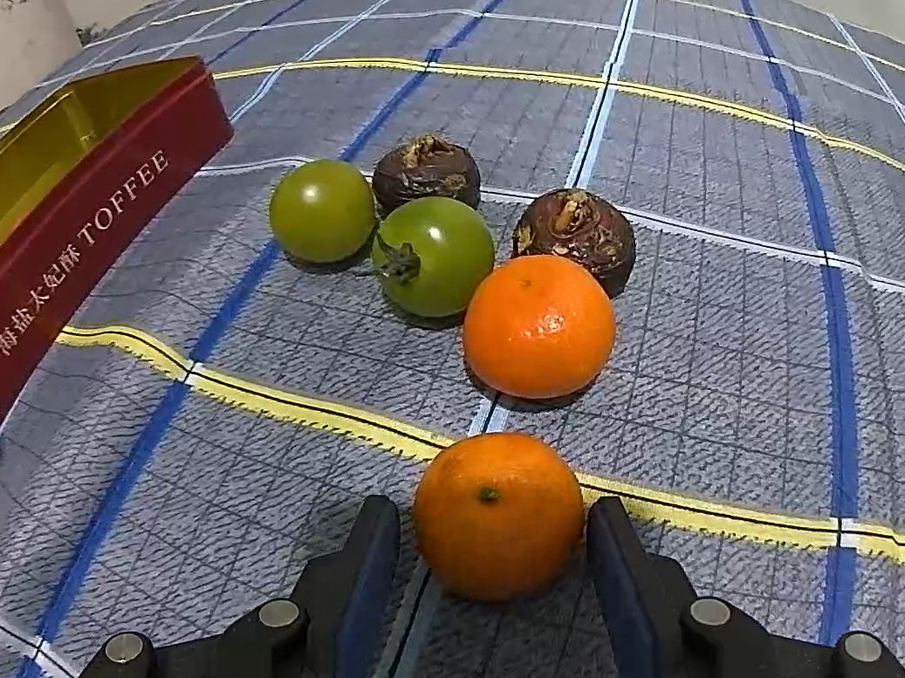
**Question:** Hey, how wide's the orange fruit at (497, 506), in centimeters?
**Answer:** 3.6 cm.

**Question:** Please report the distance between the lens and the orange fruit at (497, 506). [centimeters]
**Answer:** 10.5 cm.

